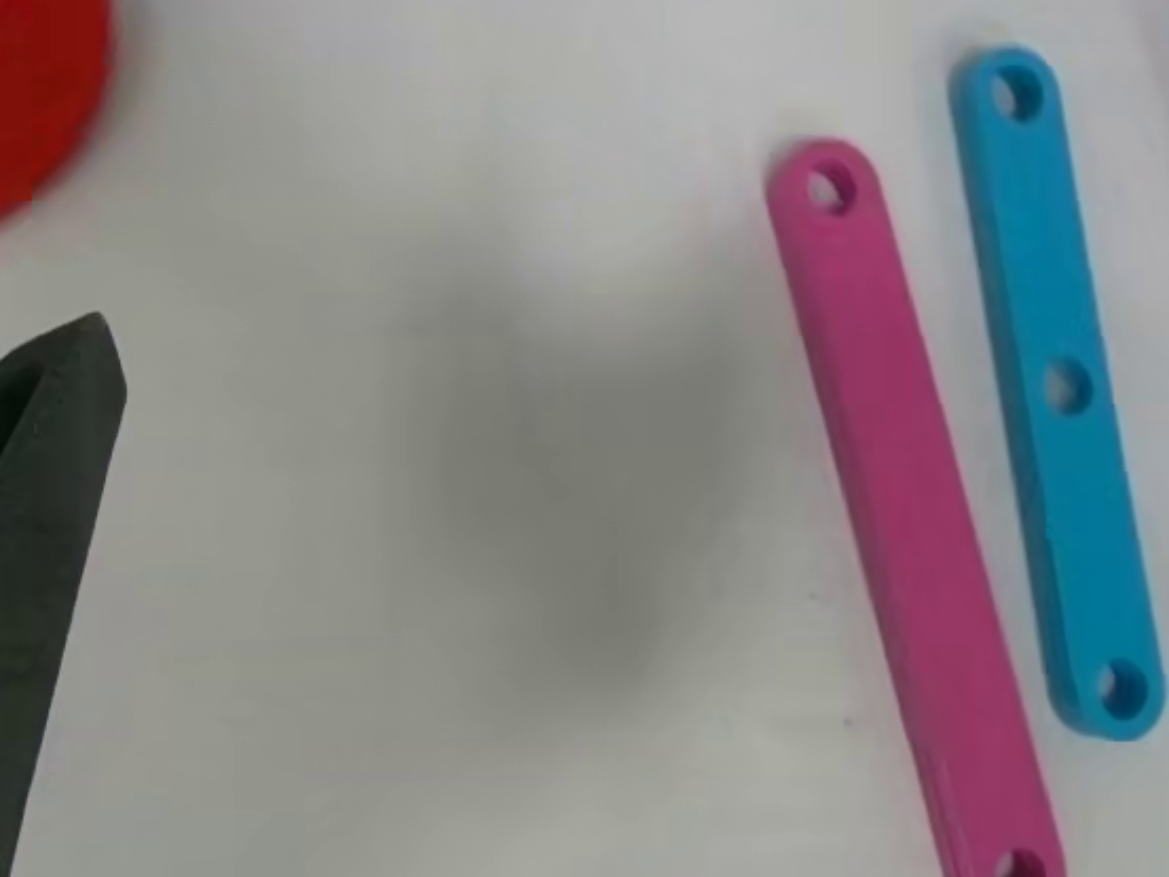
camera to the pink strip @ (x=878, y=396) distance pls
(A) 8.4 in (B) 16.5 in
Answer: A
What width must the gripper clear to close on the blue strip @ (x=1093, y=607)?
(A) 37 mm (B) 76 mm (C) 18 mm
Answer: C
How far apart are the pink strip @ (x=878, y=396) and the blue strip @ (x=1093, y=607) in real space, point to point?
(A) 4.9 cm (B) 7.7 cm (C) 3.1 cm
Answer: A
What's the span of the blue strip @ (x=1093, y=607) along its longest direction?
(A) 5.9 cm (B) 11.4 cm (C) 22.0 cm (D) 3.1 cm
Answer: B
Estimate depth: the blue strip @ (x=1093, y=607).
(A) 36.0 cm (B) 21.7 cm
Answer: B
